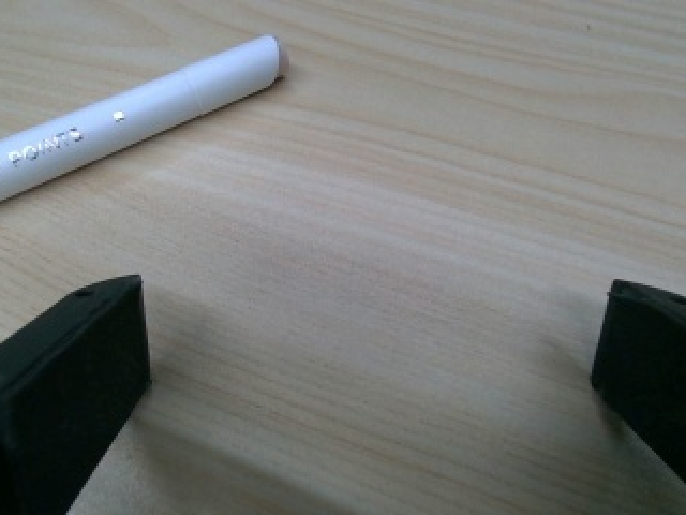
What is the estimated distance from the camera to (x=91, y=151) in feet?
0.374

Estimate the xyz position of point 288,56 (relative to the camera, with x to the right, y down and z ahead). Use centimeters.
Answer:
(-1.5, -5.6, 13.0)

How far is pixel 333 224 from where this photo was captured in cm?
11.4

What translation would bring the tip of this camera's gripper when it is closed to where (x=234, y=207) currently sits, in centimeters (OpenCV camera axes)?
(-3.1, -1.9, 0.3)

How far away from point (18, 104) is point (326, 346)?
0.114 metres

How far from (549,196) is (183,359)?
0.097 meters

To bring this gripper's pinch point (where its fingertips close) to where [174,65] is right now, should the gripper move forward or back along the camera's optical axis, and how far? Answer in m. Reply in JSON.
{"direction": "forward", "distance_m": 0.025}

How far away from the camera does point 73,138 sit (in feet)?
0.363

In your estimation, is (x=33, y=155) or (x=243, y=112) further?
(x=243, y=112)

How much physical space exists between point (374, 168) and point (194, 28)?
78 mm

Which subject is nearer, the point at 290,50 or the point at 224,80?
the point at 224,80

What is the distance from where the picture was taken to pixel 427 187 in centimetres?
12.0

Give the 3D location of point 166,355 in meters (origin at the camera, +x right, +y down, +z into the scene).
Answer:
(-0.038, 0.021, 0.098)

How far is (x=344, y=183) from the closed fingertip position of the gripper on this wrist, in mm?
27

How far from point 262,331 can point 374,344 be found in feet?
0.080

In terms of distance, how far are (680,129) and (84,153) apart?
159 mm

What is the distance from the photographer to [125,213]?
4.47 inches

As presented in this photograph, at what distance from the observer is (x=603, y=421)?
0.311 feet

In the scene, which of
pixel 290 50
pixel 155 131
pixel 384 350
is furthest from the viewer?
pixel 290 50

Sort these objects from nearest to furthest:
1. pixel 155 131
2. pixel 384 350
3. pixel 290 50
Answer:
pixel 384 350, pixel 155 131, pixel 290 50

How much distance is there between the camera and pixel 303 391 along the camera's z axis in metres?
0.095

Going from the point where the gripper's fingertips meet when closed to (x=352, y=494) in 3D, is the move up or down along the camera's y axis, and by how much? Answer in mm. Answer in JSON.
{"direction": "down", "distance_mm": 38}

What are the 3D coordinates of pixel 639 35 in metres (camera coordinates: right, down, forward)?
(0.094, -0.070, 0.151)

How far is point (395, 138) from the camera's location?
12.7 centimetres

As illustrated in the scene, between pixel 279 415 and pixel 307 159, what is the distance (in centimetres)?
6.5

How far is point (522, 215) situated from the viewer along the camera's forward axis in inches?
4.61

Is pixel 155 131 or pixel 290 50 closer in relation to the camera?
pixel 155 131
